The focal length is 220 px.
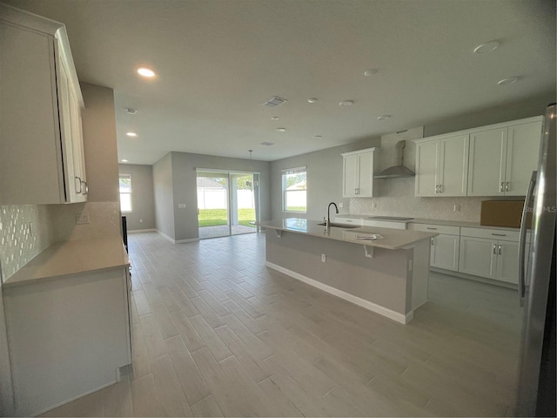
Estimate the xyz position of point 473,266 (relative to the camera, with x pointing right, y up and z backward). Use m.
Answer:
(3.01, -0.88, -3.44)

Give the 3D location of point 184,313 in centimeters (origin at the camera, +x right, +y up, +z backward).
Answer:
(-113, -125, -267)

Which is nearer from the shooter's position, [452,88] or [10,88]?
[10,88]

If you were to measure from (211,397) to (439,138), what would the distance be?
476 cm

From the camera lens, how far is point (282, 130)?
4.48m

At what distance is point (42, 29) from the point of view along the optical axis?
1265mm

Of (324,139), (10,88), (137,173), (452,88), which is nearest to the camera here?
(10,88)

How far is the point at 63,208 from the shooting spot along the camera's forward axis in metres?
2.54

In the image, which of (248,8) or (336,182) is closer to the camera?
(248,8)

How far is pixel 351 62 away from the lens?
7.11 ft

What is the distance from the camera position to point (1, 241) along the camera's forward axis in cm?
133

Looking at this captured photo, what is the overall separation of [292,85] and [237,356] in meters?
2.88

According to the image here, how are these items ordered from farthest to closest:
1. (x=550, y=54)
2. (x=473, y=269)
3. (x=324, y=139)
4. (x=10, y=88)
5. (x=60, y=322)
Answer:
(x=324, y=139) → (x=473, y=269) → (x=550, y=54) → (x=60, y=322) → (x=10, y=88)

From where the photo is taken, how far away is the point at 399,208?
4.77m

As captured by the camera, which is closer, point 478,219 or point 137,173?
point 478,219

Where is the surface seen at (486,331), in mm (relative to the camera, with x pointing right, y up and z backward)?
(2083, -1227, -2230)

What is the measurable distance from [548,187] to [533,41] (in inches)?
66.9

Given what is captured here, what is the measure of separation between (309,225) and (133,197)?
25.4 feet

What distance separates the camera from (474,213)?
383 centimetres

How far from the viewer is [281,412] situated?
1.42 m

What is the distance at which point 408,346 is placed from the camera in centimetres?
202

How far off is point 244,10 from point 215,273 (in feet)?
11.9

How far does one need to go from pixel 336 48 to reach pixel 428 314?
9.69 ft
